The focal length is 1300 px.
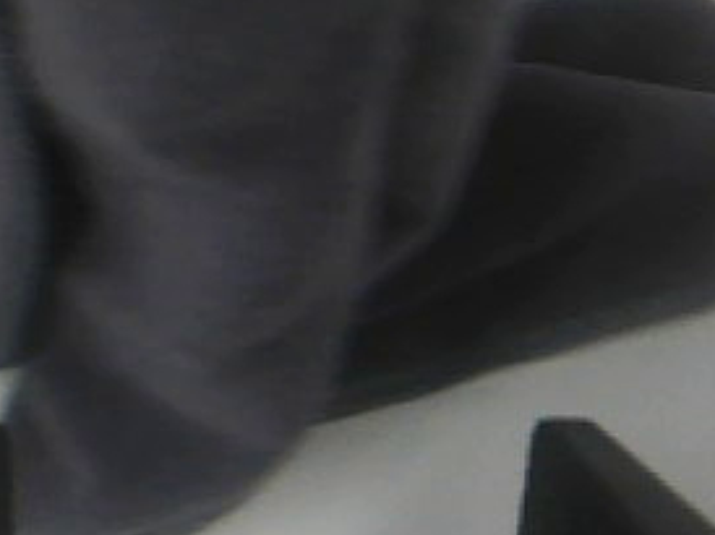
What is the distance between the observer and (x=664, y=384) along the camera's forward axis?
0.818 feet

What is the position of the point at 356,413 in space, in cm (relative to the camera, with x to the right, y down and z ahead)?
(0.0, 2.7, 24.1)

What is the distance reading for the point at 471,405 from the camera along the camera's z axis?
246 mm

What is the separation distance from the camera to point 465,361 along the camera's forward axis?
235mm

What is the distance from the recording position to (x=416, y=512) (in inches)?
9.42

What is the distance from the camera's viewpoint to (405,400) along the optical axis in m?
0.244

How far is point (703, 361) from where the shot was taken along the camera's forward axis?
0.825 ft

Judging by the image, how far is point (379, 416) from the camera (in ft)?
0.799

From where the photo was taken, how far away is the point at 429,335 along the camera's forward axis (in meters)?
0.229

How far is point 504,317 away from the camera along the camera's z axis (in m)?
0.234
